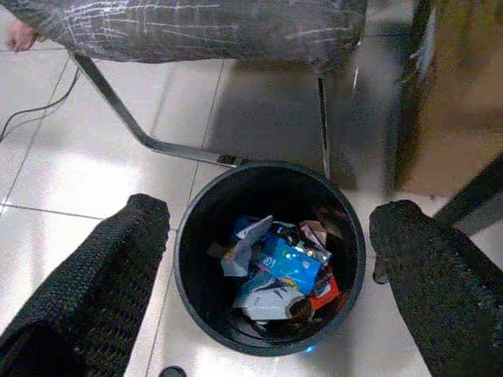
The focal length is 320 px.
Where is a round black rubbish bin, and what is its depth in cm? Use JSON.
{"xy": [228, 196], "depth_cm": 54.0}
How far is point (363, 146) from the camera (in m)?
0.749
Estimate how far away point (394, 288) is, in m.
0.093
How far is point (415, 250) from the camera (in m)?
0.079
